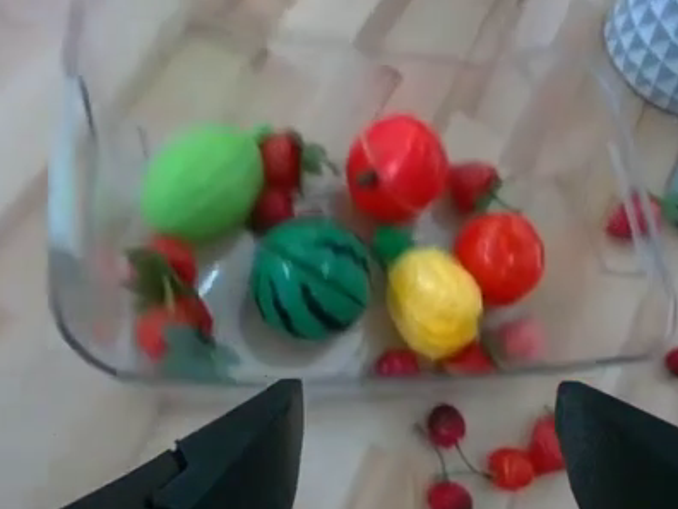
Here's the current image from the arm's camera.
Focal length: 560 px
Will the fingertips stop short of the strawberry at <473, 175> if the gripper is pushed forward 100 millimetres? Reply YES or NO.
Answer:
YES
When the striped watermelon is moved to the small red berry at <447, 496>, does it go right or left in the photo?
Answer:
Right
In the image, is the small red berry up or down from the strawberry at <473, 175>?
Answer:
Down
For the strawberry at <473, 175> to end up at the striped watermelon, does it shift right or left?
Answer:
Left
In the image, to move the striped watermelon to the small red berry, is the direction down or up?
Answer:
Down
